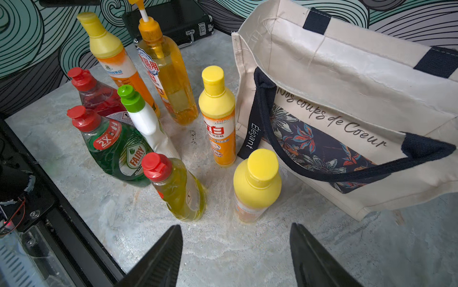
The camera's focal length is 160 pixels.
axial distance tip to the orange bottle seen at <105, 45> (millimeters):
266
fingers-to-orange bottle seen at <105, 45> vertical offset, tool frame (millimeters; positive means down):
-104
shift to point the fingers at the shopping bag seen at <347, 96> (millimeters; count left and down as positive):
[-216, -23]
the shopping bag along-axis offset from the fingertips (millimeters):
252
vertical end effector jog to the yellow-capped bottle seen at <256, 176> in wrist frame (millimeters; count down as positive):
-3
the yellow-capped bottle seen at <256, 176> approach depth from the fingertips (millimeters):
47
